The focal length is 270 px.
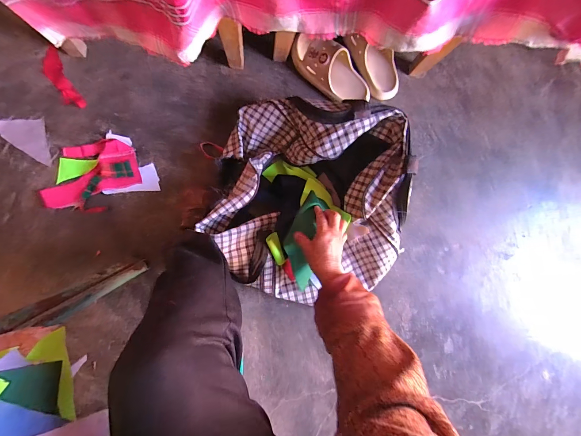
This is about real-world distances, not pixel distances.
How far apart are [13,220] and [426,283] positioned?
97.5cm

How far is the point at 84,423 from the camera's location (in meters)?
0.28

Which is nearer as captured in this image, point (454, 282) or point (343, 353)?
point (343, 353)

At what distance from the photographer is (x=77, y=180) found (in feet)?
1.99

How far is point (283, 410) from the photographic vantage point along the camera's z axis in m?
0.67

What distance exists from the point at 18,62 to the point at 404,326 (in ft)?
3.58

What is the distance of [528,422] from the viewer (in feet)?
2.43

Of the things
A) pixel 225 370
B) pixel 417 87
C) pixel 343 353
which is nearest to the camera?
pixel 225 370

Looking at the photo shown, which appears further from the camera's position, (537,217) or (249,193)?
(537,217)

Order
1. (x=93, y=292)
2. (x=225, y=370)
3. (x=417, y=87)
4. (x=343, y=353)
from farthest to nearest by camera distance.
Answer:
(x=417, y=87), (x=93, y=292), (x=343, y=353), (x=225, y=370)

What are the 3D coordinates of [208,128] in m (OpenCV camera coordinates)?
(-0.198, -0.214, 0.656)

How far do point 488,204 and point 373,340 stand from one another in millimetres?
574

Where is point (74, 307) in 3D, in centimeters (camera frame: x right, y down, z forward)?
(-31.7, 13.1, 40.1)

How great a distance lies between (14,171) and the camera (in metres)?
0.59

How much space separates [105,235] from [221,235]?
1.007 ft

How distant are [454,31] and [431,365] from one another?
29.06 inches

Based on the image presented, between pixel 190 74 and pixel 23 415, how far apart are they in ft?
2.11

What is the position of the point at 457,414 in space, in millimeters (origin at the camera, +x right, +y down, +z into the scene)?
(438, 513, 716)

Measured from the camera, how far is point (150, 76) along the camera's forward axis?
62.3 centimetres

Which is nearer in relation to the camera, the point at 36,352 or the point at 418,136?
the point at 36,352

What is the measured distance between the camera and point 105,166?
0.60m

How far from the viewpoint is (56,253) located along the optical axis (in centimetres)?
59.9

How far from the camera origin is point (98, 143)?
613mm
